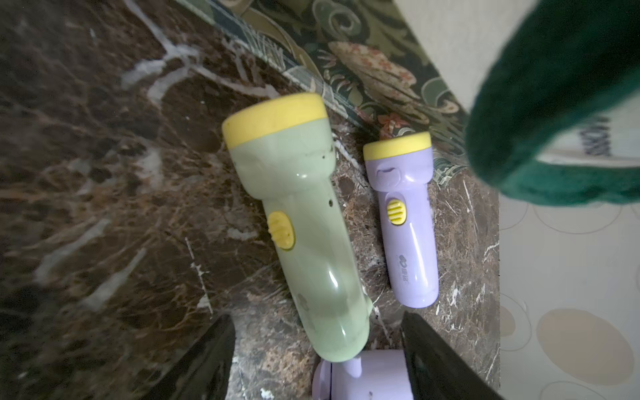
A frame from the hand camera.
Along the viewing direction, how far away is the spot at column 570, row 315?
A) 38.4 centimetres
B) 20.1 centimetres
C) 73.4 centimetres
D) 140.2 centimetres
A
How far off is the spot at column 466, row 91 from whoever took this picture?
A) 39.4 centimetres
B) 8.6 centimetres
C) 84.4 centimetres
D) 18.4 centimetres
B
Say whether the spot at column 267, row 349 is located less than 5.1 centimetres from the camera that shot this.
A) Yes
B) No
B
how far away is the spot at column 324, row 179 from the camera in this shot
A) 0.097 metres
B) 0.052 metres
A
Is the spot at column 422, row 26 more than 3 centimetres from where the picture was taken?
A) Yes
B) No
A
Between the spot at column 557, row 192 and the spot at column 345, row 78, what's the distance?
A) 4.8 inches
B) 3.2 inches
A
